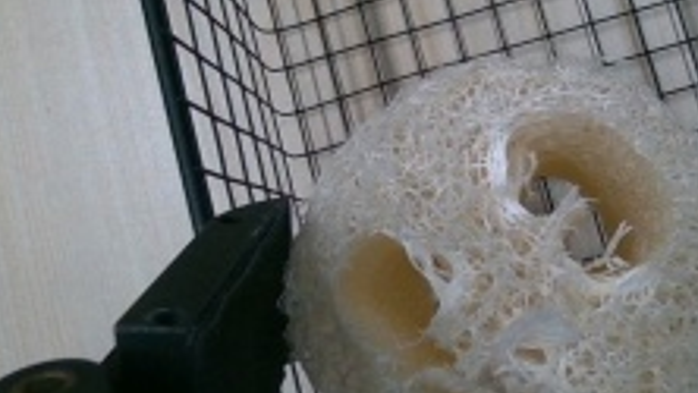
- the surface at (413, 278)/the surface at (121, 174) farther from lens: surface at (121, 174)
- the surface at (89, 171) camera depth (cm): 22
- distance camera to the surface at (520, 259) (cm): 8
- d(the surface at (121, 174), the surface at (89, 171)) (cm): 1
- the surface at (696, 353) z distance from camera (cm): 8
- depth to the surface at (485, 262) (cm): 8
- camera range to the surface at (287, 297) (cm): 9
